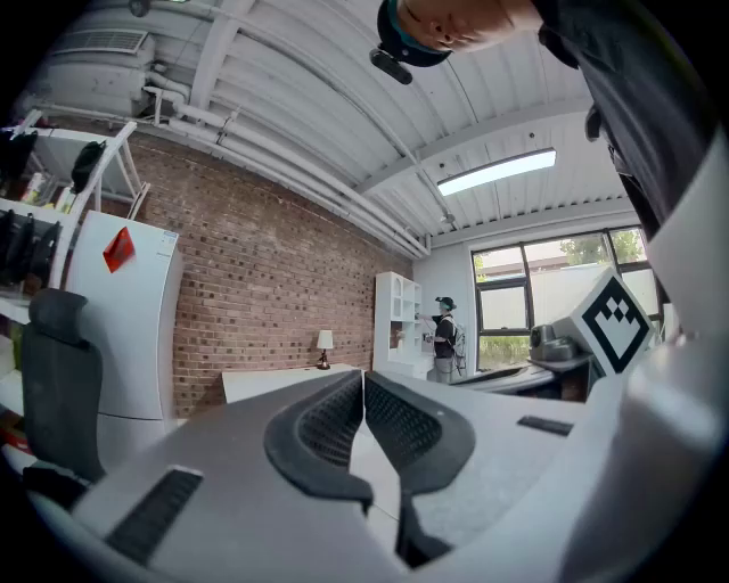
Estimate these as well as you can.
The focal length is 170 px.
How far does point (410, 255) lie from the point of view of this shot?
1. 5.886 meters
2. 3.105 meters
2.
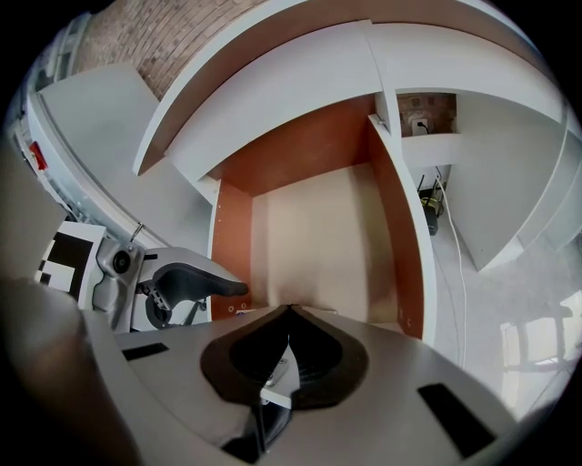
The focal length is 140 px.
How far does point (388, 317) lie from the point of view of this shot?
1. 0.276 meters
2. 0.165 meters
2.
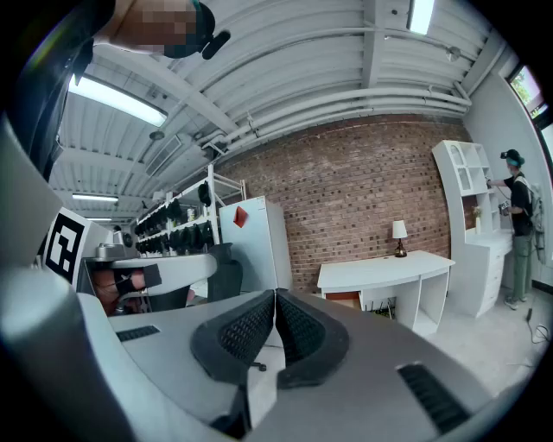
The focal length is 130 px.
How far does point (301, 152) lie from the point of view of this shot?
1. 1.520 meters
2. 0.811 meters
1.
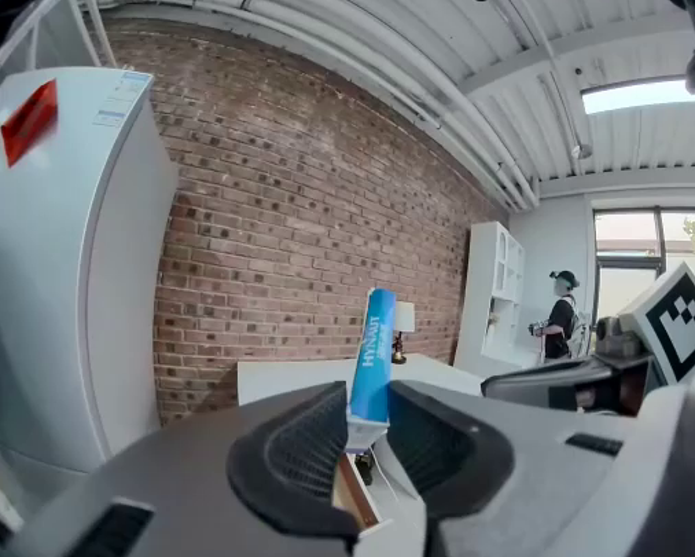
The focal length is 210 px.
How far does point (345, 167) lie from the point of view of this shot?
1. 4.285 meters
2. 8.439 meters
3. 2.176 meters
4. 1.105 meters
4.
